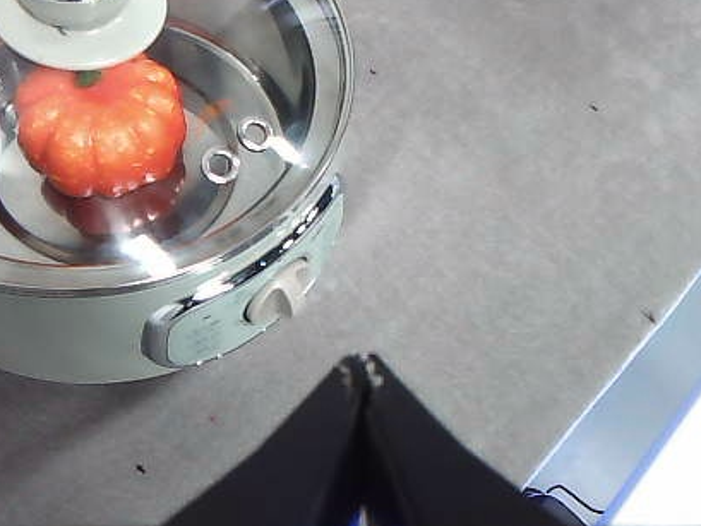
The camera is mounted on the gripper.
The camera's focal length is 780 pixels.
> Report the point-to-point distance between the pumpkin at 103,125 and the lid at 76,67. A rough figure will do.
0.04 metres.
> Report the point-to-point distance between the point at 664,319 and the point at 31,45. A rough figure will do.
0.40 metres.
> Report the point-to-point distance between the point at 177,377 and the point at 520,523. A rough figure will do.
0.38 metres.
